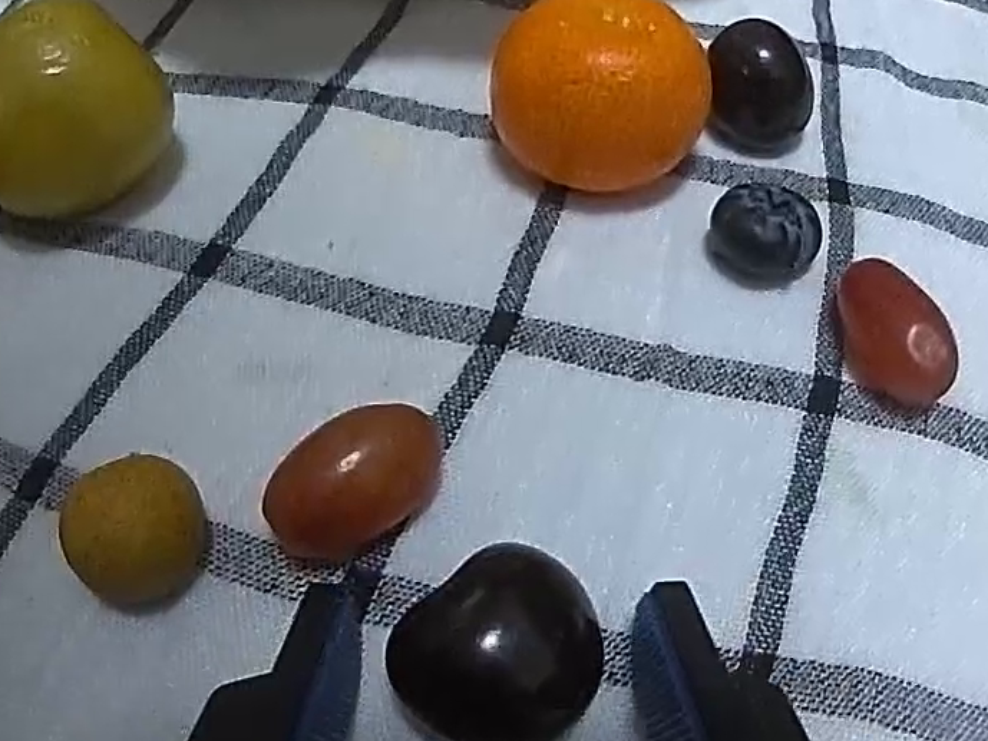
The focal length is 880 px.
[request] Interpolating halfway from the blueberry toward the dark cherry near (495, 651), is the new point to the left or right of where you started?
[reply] left
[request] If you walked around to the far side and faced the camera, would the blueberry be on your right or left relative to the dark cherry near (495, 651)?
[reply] left
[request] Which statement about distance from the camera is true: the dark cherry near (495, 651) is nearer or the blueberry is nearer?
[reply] the dark cherry is nearer
